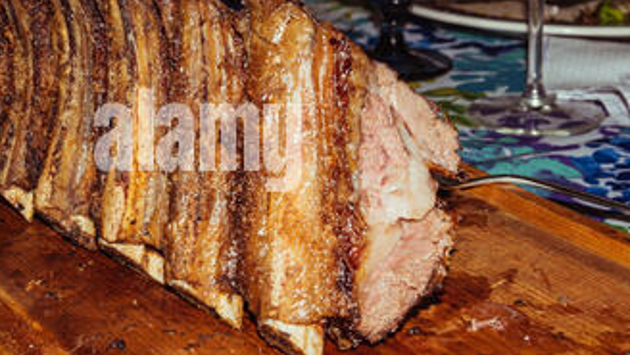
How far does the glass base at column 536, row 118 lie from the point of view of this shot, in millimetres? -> Roughly 878mm from the viewpoint.
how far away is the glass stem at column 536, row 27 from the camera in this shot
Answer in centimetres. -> It's 87.5cm away.
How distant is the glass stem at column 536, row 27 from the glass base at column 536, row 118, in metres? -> Somewhere around 0.050m.
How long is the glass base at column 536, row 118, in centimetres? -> Approximately 7.4cm.
